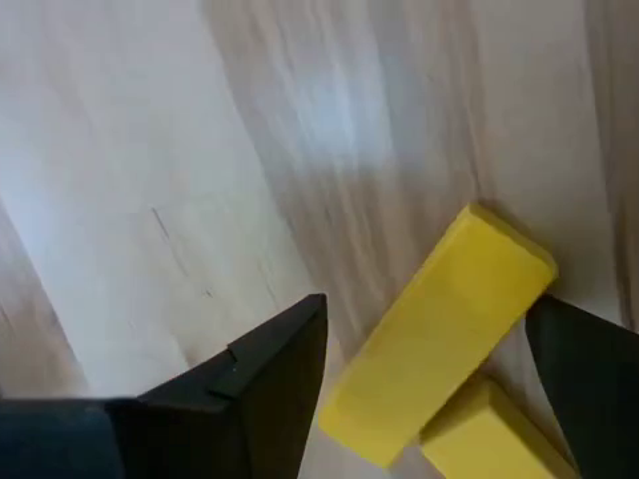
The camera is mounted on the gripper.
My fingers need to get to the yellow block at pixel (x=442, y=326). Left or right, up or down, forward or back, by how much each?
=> Right: 4 millimetres, then down: 1 millimetre, then back: 3 millimetres
